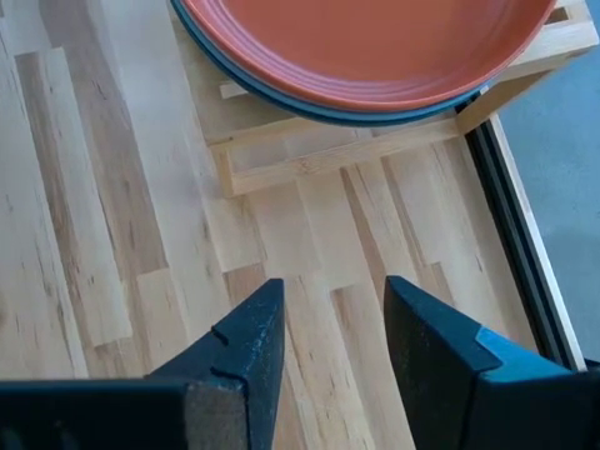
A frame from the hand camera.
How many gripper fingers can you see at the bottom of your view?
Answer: I can see two gripper fingers.
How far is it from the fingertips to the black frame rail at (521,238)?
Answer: The fingertips are 35.8 centimeters from the black frame rail at (521,238).
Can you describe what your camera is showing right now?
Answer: Two dark gripper fingers are over a striped wooden surface, with a reddish plate and a blue one stacked on a light wooden rack at the top.
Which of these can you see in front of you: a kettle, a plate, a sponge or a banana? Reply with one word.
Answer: Plate
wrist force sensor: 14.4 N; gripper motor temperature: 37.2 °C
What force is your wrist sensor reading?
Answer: My wrist force sensor reads 14.4 N.
